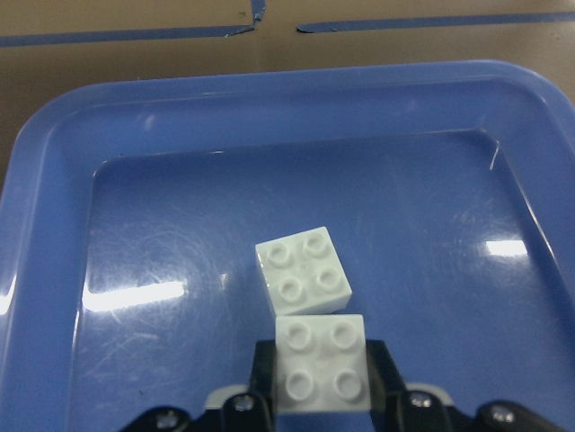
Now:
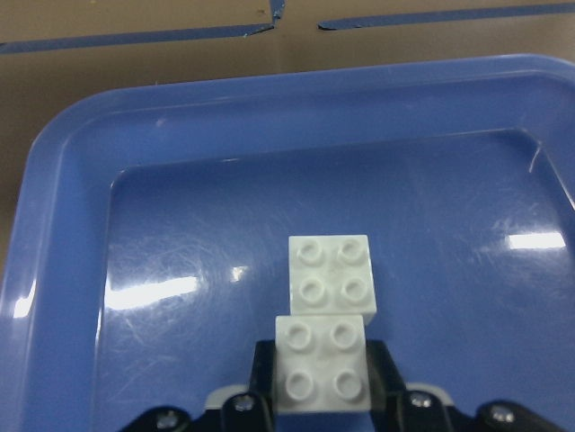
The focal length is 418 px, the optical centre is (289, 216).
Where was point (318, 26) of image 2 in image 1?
[296, 29]
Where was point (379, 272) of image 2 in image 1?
[344, 259]
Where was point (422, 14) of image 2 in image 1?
[395, 20]
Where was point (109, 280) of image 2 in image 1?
[89, 264]
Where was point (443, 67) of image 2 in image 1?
[408, 70]
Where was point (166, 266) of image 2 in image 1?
[144, 251]
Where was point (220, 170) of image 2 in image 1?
[198, 162]
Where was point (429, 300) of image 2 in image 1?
[389, 285]
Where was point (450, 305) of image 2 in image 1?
[408, 290]
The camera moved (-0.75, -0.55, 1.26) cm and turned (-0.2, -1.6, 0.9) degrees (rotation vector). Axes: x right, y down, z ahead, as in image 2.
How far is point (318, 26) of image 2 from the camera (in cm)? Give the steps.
Match in image 1: (296, 29)
Lens distortion: small
Without the rotation = (296, 29) rotated by (0.2, 1.6, -0.9) degrees = (305, 27)
Disparity in x = 305 - 318 = -13 px
Pixels from centre = 305 - 289 = 16 px
Depth = (focal length * move right - pixels from centre * move ahead) / disparity = (418 * (-0.75) - 16 * 1.26) / (-13) = (-313.5 - 20.16) / (-13) = -333.66 / (-13) = 25.7 cm
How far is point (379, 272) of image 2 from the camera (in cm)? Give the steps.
Match in image 1: (344, 259)
Lens distortion: small
Without the rotation = (344, 259) rotated by (0.2, 1.6, -0.9) degrees = (357, 257)
Disparity in x = 357 - 379 = -22 px
Pixels from centre = 357 - 289 = 68 px
Depth = (focal length * move right - pixels from centre * move ahead) / disparity = (418 * (-0.75) - 68 * 1.26) / (-22) = (-313.5 - 85.68) / (-22) = -399.18 / (-22) = 18.1 cm
